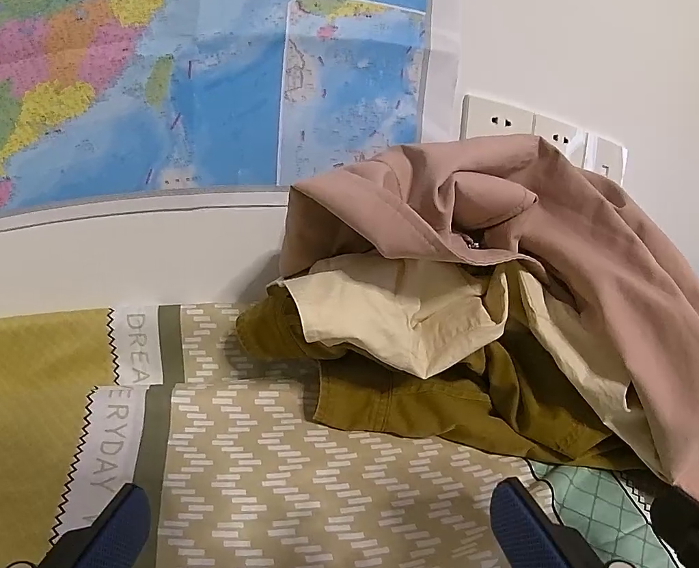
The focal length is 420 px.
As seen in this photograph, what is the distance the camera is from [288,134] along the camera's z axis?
370 millimetres

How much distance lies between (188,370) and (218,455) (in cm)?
10.7

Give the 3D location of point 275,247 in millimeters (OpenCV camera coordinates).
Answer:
(-72, -36, 404)

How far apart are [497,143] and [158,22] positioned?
30.6 centimetres

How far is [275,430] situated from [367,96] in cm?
30.8

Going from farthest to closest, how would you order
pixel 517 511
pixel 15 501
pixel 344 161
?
1. pixel 344 161
2. pixel 15 501
3. pixel 517 511

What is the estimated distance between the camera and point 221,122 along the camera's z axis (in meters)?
0.350

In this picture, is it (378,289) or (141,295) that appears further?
(141,295)

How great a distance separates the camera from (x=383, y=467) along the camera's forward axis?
10.74 inches

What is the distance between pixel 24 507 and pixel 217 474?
143 mm

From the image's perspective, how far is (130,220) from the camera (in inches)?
14.07

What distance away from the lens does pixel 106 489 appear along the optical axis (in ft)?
0.712

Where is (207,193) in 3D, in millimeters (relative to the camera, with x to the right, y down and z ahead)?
(-129, -88, 369)

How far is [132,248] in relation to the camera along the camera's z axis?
366 millimetres

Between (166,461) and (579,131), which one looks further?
(579,131)

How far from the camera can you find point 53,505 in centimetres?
19.2

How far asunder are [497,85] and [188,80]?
0.995 feet

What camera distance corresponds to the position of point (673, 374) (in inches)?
9.20

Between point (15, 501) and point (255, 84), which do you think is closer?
point (15, 501)

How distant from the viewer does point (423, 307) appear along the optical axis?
263 millimetres

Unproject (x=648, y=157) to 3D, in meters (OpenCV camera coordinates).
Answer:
(0.418, -0.199, 0.462)

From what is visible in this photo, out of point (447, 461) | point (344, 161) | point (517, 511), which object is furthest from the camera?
point (344, 161)

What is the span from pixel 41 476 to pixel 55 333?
0.178 m
